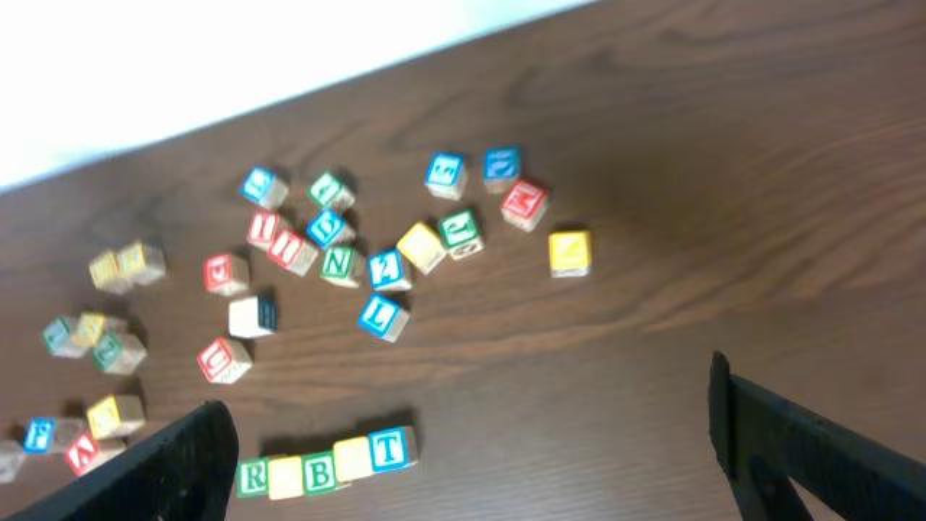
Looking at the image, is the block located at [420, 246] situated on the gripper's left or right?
Left
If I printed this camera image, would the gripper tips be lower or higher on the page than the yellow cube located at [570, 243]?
Lower
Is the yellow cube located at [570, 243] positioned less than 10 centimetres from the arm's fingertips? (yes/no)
No
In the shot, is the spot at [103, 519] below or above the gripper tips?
Below
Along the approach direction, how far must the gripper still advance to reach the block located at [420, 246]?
12 inches
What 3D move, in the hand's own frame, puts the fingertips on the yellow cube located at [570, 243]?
Right 4 inches; down 3 inches; forward 12 inches
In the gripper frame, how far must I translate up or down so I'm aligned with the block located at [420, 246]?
Down 4 inches
